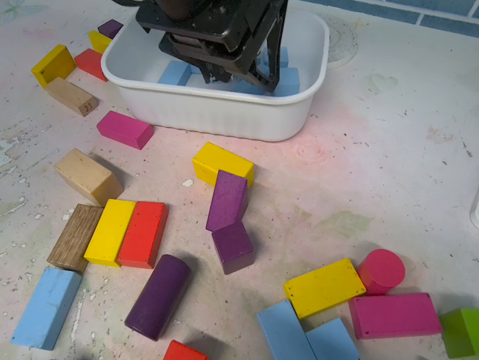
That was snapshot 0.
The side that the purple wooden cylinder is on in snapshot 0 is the left.
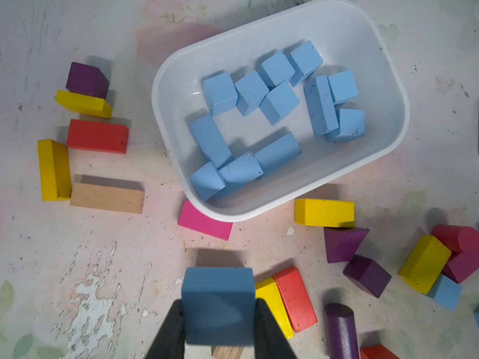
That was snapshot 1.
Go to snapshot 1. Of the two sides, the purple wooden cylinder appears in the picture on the right.
